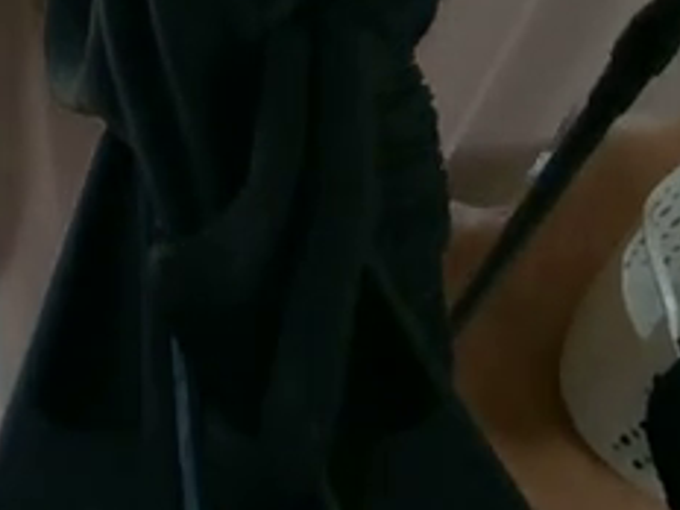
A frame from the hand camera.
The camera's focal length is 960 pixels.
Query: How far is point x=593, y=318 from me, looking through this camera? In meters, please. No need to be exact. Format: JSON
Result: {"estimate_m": 1.27}
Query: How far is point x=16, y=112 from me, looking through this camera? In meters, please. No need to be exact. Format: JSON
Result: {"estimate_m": 0.74}
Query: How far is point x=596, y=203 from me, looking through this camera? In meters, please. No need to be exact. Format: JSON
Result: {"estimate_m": 1.61}
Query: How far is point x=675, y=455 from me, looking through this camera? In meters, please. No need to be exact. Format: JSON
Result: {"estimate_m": 1.11}
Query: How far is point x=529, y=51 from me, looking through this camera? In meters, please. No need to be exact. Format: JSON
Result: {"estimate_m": 1.10}
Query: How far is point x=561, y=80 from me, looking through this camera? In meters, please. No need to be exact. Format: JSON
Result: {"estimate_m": 1.15}
